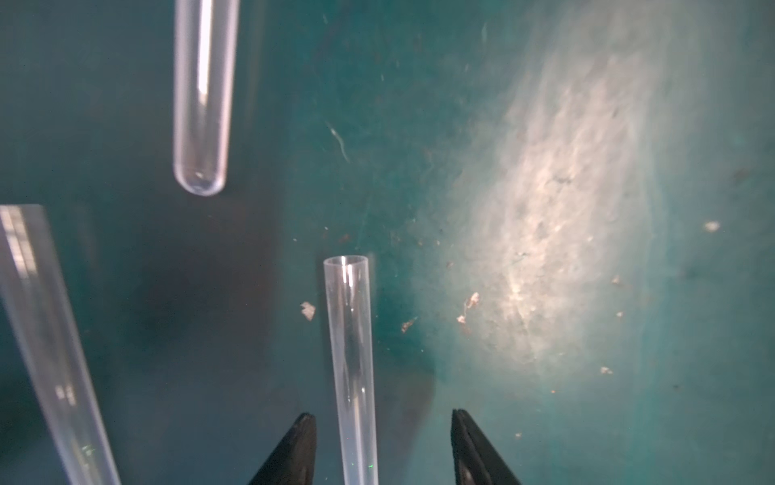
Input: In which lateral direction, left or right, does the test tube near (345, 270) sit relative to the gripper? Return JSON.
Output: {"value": "left"}
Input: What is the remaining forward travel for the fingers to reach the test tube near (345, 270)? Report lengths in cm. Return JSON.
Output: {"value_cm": 2.5}
